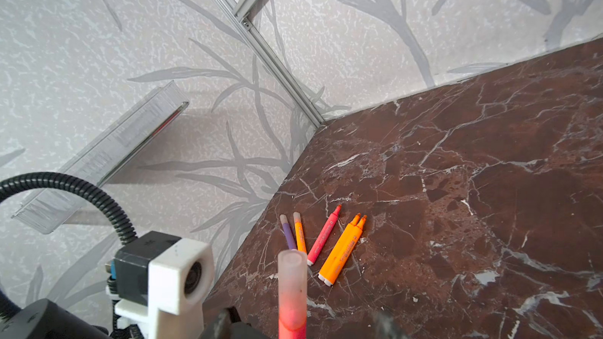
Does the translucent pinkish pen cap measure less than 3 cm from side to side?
Yep
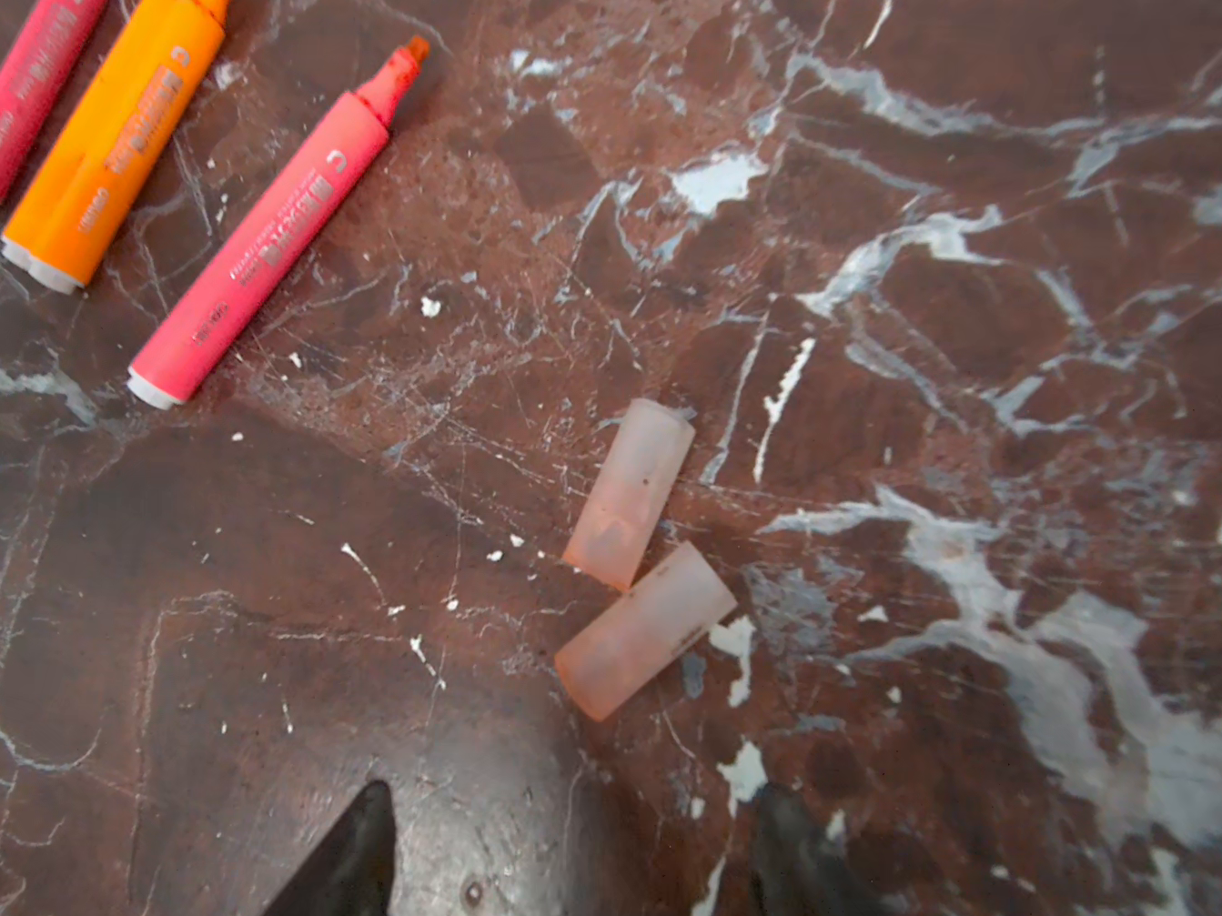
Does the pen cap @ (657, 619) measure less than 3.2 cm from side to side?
Yep
